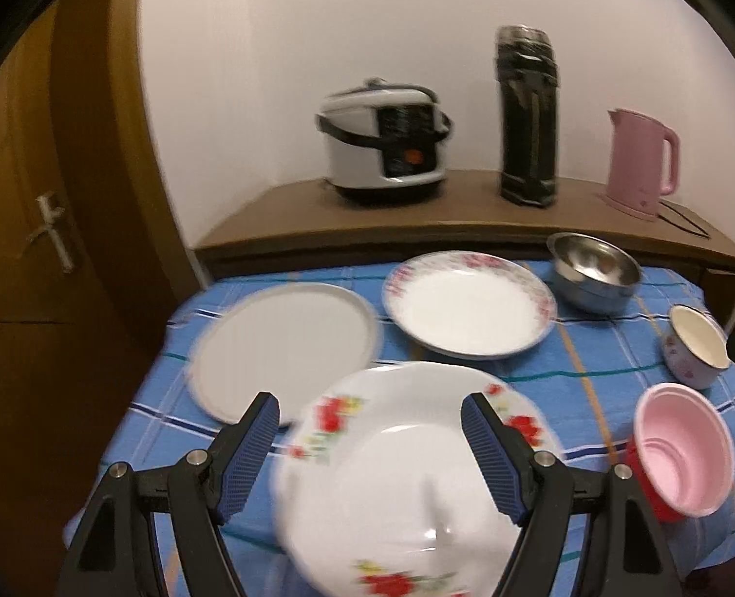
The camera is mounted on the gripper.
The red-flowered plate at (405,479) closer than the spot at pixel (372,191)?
Yes
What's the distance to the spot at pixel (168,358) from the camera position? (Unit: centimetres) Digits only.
29.3
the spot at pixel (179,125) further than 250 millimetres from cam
Yes
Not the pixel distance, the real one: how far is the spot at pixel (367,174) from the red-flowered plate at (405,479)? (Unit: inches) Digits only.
16.2
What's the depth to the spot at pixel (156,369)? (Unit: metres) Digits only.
0.280
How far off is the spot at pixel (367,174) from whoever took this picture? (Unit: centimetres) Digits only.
43.8
